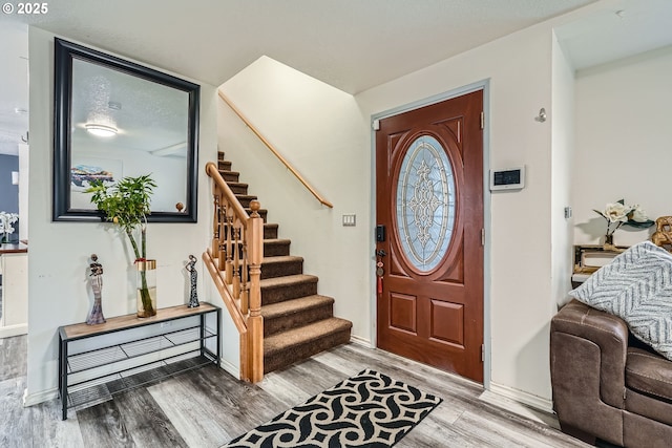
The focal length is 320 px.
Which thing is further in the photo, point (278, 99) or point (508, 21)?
point (278, 99)

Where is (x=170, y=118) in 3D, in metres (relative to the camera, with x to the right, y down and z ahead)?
(-1.36, -0.87, 2.66)

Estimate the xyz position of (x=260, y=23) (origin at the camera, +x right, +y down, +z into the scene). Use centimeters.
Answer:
(-48, -128, 206)

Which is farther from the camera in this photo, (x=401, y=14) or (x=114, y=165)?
(x=114, y=165)

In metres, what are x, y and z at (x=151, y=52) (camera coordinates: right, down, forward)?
(-1.36, -1.26, 2.39)

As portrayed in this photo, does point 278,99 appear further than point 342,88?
Yes

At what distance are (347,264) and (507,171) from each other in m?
1.64

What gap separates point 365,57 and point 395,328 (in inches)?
88.1

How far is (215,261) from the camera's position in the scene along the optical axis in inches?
110

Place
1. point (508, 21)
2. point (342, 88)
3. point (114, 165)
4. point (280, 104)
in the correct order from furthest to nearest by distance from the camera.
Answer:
point (280, 104) → point (342, 88) → point (114, 165) → point (508, 21)

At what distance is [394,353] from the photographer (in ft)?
9.31

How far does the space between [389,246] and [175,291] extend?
185 centimetres

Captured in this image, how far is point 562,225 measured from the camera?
2230 millimetres

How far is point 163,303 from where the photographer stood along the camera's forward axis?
262 cm

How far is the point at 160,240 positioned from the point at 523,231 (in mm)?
2699

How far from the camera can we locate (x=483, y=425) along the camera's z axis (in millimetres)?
1862

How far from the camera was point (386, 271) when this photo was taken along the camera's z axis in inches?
113

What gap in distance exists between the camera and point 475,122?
231 centimetres

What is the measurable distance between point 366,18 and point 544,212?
5.36 ft

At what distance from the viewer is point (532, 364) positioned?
207 cm

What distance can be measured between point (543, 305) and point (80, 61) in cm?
346

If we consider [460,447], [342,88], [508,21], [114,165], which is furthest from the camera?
[342,88]

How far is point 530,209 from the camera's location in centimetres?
208
